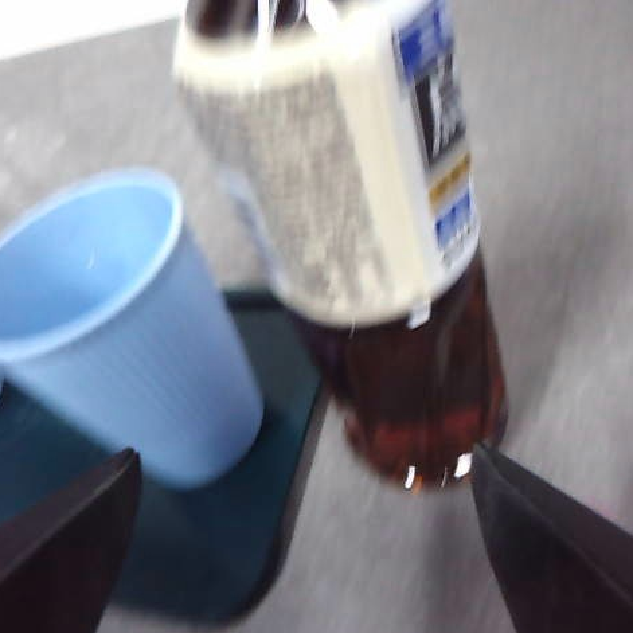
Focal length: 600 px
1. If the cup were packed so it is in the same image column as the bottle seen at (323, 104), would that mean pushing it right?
Yes.
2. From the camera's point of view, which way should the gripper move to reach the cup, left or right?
Left.
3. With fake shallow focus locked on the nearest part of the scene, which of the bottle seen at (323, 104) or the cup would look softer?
The cup.
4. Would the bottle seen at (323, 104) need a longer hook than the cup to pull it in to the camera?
No.
